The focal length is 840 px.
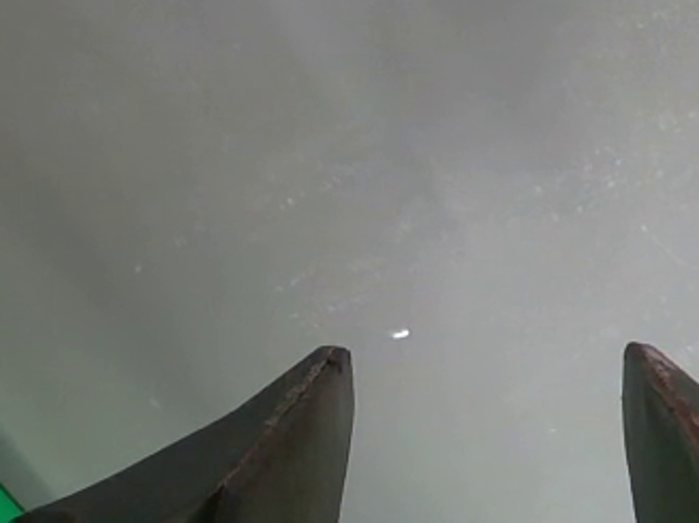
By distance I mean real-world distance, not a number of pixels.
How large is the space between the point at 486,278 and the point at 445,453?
0.058 m

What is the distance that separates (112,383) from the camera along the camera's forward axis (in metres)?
0.229

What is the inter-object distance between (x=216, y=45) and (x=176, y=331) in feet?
0.245

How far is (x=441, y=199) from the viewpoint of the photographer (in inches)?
7.77

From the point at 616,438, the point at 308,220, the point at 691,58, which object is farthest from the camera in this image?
the point at 616,438

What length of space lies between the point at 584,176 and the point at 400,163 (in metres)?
0.043

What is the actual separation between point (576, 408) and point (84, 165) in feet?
0.455

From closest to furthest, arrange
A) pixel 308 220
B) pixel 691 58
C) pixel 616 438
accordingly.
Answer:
pixel 691 58 → pixel 308 220 → pixel 616 438

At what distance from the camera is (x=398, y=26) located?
17.8 centimetres

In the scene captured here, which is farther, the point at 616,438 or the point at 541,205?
the point at 616,438

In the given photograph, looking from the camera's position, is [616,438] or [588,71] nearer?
[588,71]

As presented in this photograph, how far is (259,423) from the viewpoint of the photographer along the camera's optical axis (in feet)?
0.353

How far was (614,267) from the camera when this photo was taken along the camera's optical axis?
20.3cm

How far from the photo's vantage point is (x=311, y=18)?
17.9cm

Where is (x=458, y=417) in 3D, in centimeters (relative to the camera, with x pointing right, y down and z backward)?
(3.0, 4.3, -22.8)

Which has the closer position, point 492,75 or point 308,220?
point 492,75

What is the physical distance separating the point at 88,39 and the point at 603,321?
13.8 centimetres

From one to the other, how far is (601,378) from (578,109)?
77 mm

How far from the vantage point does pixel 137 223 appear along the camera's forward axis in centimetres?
20.6

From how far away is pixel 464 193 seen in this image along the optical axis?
196 mm

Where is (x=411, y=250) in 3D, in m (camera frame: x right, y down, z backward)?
(0.015, -0.003, -0.204)

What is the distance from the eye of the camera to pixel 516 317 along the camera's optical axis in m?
0.211

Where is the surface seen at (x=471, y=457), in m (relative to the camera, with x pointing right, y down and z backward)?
(0.035, 0.056, -0.235)
